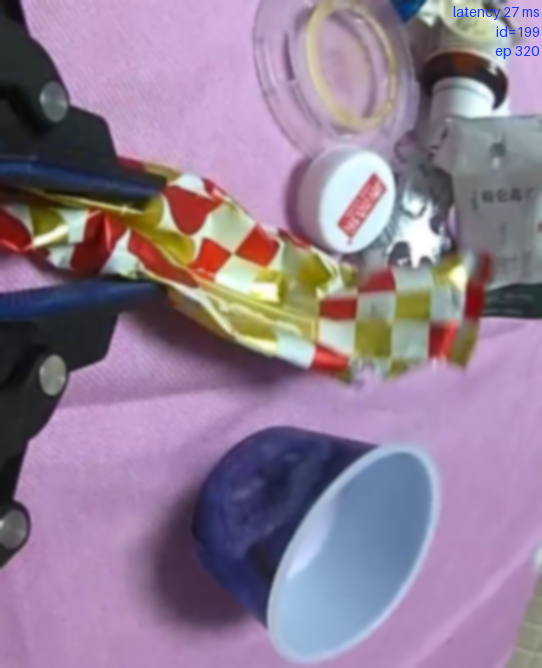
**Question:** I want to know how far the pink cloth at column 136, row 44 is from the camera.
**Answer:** 5 inches

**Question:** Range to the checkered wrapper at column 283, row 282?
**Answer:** 6 inches

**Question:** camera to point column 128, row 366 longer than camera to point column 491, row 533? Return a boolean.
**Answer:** False

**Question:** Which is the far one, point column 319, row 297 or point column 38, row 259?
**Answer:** Point column 319, row 297

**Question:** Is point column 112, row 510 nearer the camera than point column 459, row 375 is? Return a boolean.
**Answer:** True

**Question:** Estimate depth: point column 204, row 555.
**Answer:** 6 inches

